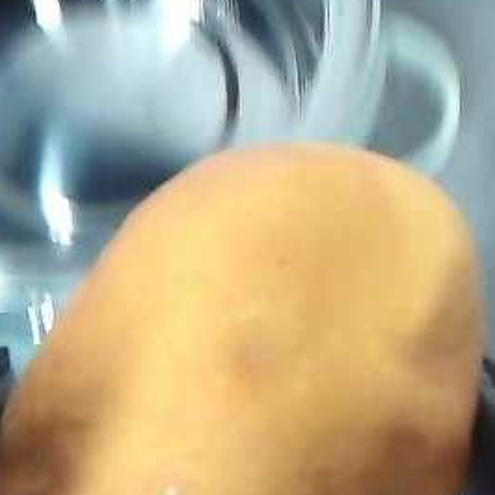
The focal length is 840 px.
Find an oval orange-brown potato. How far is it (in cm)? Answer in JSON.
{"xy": [242, 404], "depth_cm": 9.2}
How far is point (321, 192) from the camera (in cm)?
10.7
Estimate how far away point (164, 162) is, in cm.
38.6
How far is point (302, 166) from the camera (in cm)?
11.0
